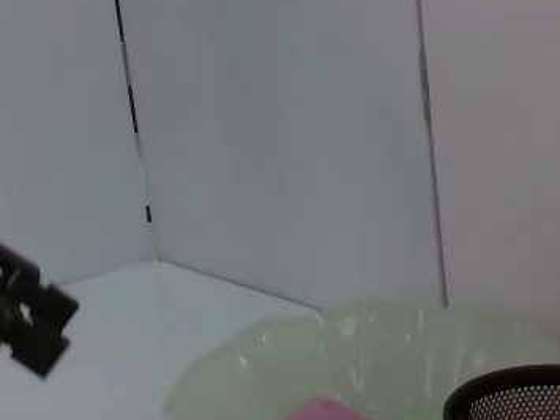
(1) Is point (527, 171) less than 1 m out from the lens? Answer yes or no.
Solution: yes
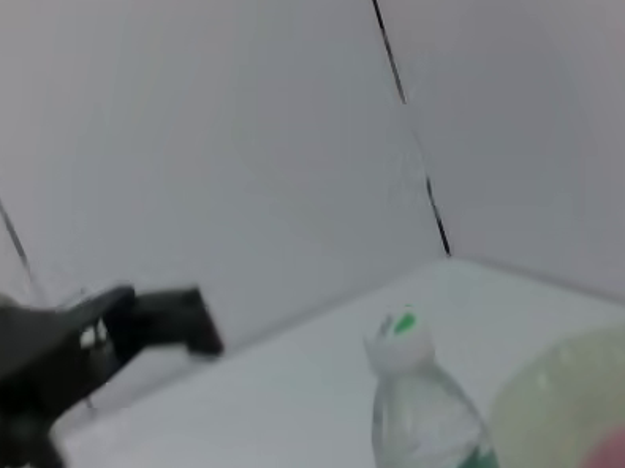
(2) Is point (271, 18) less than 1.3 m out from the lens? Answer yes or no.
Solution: yes
